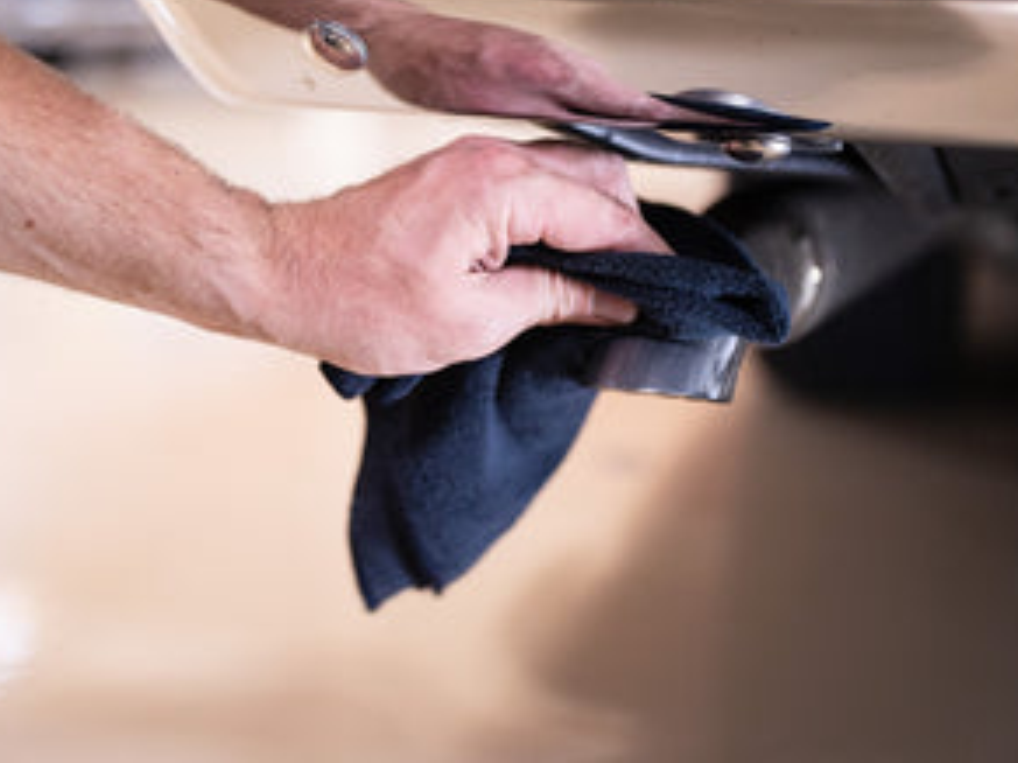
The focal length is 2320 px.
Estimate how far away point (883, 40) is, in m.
0.578
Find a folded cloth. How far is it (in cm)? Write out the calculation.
Location: (526, 404)
Endpoints: (351, 544), (732, 239)
Apparent span = √((732 - 351)² + (544 - 239)²) = 488 px
Actual span ≈ 14.5 cm
Distance from the camera = focal length · actual span / apparent span = 2320 · 14.5 / 488 = 68.9 cm
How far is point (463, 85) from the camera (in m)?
0.640
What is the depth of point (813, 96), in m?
0.601
